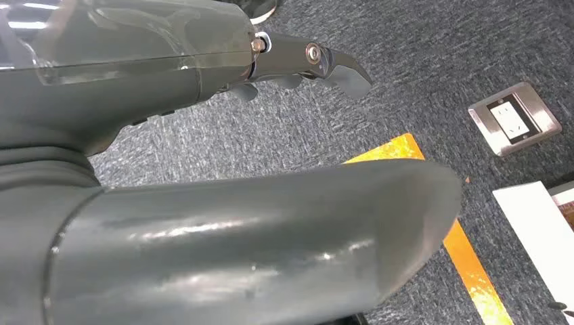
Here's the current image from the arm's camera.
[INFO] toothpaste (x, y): can't see any toothpaste
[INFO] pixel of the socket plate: <515, 118>
